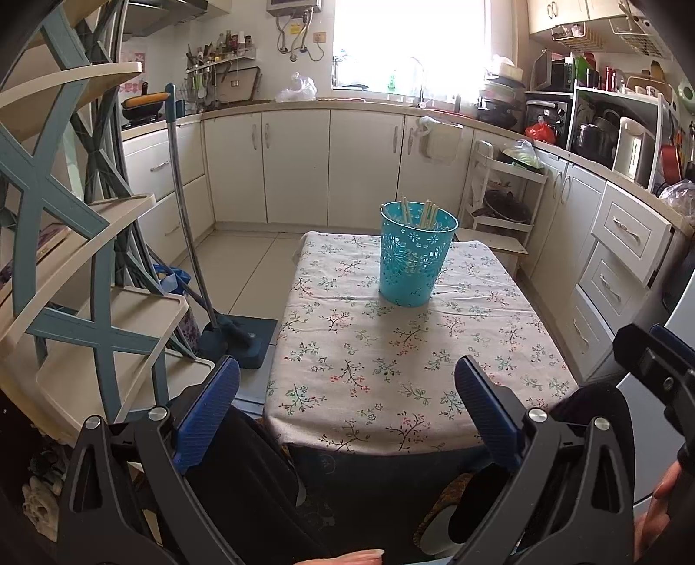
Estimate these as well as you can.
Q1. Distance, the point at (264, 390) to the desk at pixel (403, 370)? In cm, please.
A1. 58.1 cm

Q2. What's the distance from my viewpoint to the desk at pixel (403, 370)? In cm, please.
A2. 36.7 cm

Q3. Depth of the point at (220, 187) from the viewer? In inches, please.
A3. 56.5 in

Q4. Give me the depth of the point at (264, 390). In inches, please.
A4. 30.8 in

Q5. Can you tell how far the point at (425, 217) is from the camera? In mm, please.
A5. 462 mm

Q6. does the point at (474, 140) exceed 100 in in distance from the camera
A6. No

